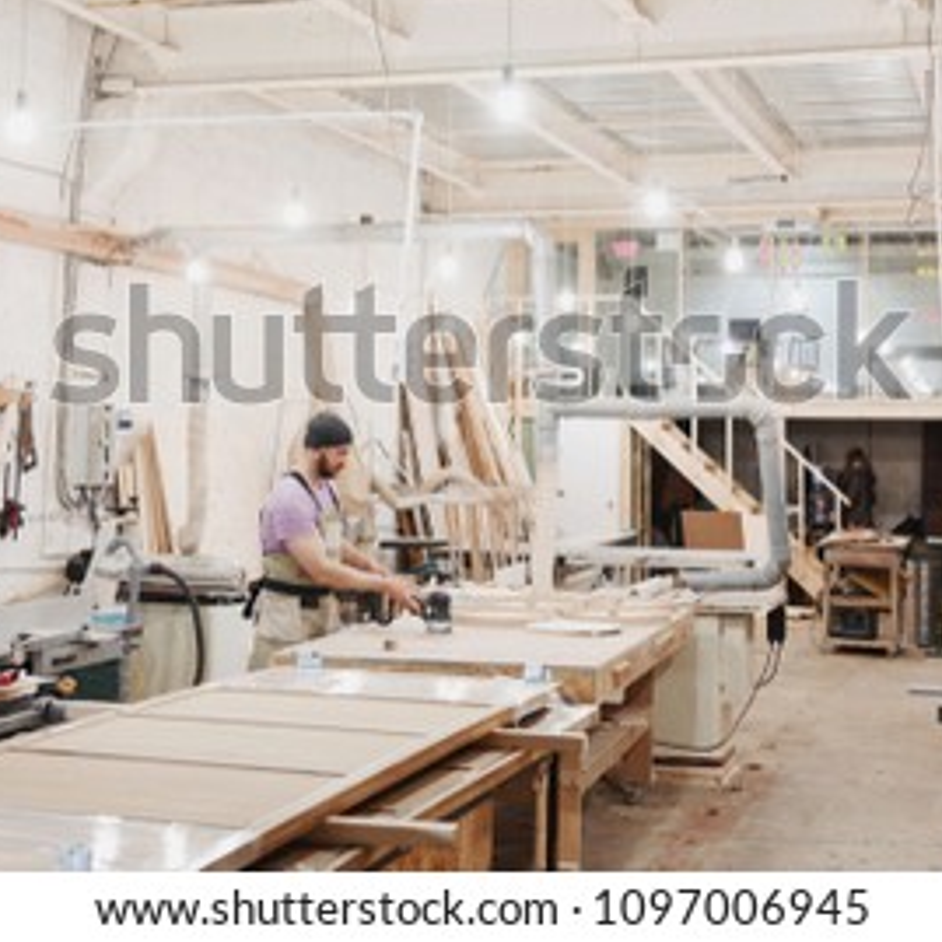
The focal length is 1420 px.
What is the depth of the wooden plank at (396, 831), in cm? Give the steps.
Edges: (315, 829), (460, 834)
Physical size ≈ 22.7 cm
Size in pixels = √((460 - 315)² + (834 - 829)²) = 145 px
Distance = focal length · physical size / size in pixels = 1420 · 22.7 / 145 = 222.3 cm
